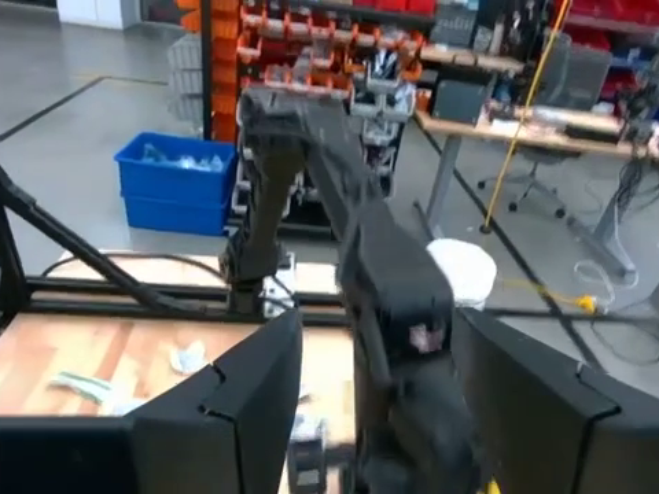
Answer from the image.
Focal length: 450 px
From the camera's point of view, is the spot at column 89, row 80 more than 7m away? (yes/no)
=> no
From the camera's point of view, is the spot at column 562, row 137 more than 1m away? (yes/no)
=> yes
From the camera's point of view, is the spot at column 508, row 33 more than 8.3m away? (yes/no)
=> no
